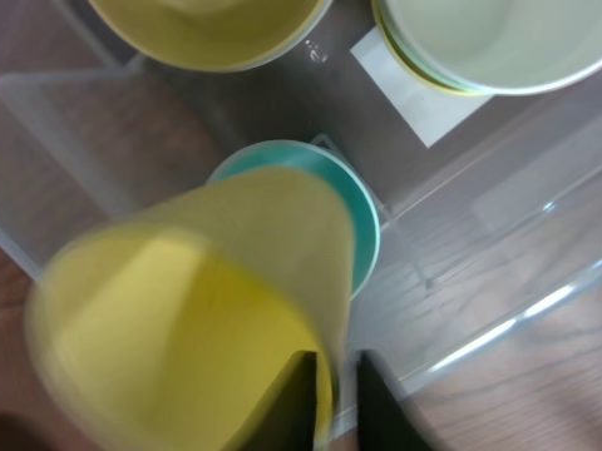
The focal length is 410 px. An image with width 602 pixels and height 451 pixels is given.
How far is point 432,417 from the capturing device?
0.291m

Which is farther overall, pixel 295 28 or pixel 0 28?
pixel 0 28

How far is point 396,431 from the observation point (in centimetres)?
6.0

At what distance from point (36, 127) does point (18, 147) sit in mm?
22

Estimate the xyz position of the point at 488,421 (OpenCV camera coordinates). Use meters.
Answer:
(0.136, 0.142, 0.284)

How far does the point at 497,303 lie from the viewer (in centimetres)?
25.8

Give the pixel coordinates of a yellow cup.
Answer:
(198, 313)

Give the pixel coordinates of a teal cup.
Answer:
(355,219)

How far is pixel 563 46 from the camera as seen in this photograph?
4.70 inches

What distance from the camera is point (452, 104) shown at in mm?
223

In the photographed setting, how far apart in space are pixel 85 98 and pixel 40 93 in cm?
3.1

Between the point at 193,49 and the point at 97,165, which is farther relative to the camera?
the point at 97,165

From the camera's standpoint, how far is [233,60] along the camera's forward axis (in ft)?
0.588

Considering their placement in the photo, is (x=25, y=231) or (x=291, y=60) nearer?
(x=291, y=60)

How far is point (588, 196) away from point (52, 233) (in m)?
0.355

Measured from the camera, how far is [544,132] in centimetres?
22.2

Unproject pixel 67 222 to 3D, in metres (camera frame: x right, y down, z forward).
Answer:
(-0.164, -0.002, 0.295)

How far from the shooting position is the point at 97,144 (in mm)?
274

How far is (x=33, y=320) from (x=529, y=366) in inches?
14.51
